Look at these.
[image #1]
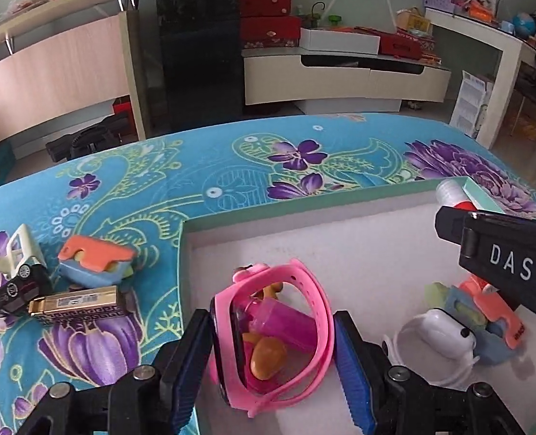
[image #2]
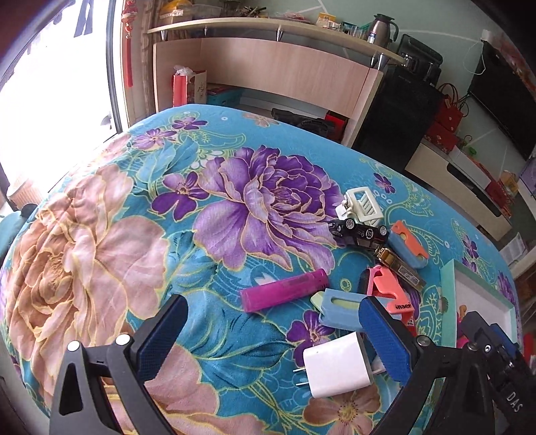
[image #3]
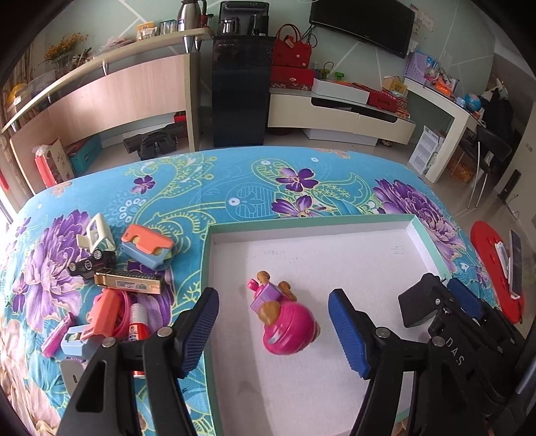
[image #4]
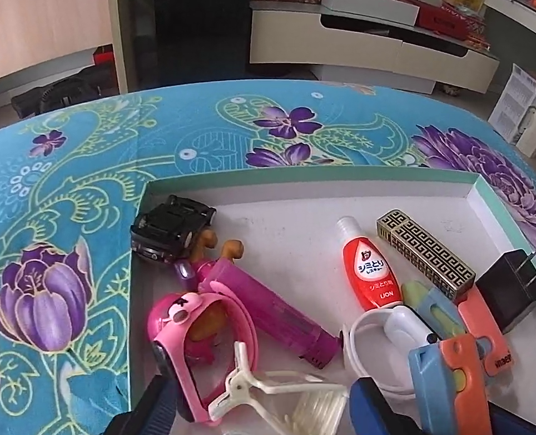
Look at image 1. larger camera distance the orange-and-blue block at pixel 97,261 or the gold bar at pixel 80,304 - The orange-and-blue block.
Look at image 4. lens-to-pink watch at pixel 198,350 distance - 0.15 m.
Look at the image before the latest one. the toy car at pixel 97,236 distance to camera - 0.19 m.
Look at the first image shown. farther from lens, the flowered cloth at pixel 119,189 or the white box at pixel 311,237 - The flowered cloth.
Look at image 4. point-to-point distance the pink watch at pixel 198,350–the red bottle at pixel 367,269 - 0.11 m.
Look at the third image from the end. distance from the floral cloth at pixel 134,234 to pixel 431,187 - 1.73 m.
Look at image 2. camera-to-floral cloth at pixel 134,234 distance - 0.18 m.
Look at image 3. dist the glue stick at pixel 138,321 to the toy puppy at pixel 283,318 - 0.14 m.
